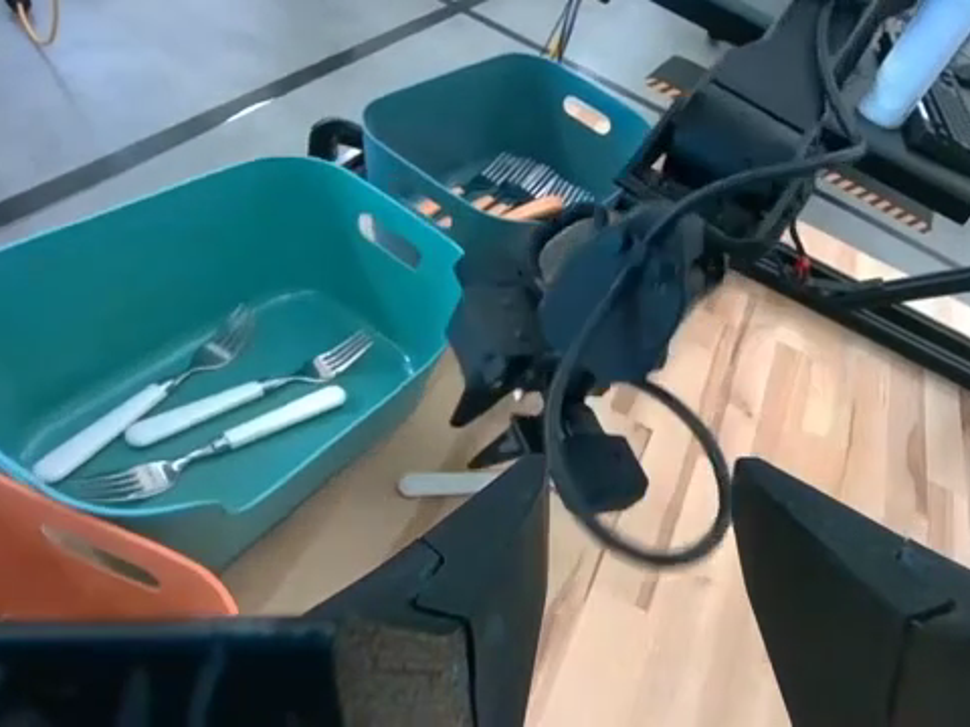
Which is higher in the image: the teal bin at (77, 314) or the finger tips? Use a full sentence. In the image, the teal bin at (77, 314) appears higher than the finger tips.
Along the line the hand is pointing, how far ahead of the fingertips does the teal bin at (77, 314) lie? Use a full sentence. Measured along the approach axis, the fingertips are short of the teal bin at (77, 314) by 11.1 inches.
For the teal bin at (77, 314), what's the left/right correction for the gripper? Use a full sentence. I need to move sideways to line up with the teal bin at (77, 314), and the move is 12.5 inches to the left.
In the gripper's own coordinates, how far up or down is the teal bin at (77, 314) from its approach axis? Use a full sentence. The up/down move of the end effector in its own frame that lines it up with the teal bin at (77, 314) is 1.8 inches down.
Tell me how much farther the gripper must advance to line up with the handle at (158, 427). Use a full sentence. To be level with the handle at (158, 427), the gripper must still advance 11.3 inches.
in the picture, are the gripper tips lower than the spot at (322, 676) No.
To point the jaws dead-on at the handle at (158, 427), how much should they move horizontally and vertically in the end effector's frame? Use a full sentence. In the gripper's own frame, pointing the fingers straight at the handle at (158, 427) calls for a shift of 11.4 inches to the left and 4.9 inches down.
